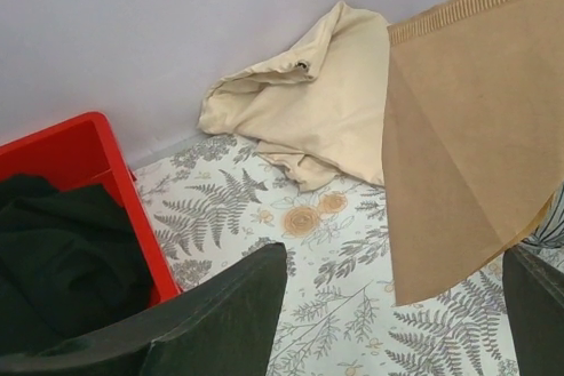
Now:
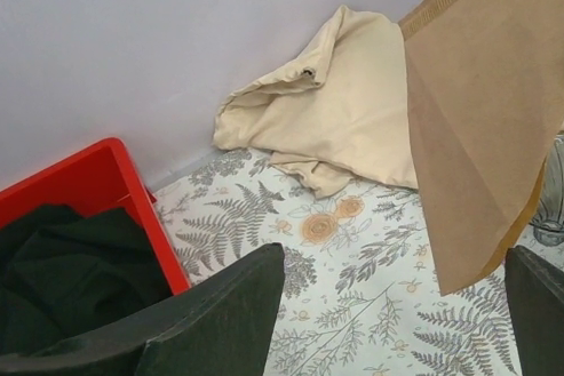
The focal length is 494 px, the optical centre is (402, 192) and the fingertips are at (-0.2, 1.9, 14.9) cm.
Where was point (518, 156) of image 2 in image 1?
[523, 180]
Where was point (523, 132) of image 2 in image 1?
[531, 158]
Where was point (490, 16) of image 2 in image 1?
[503, 42]
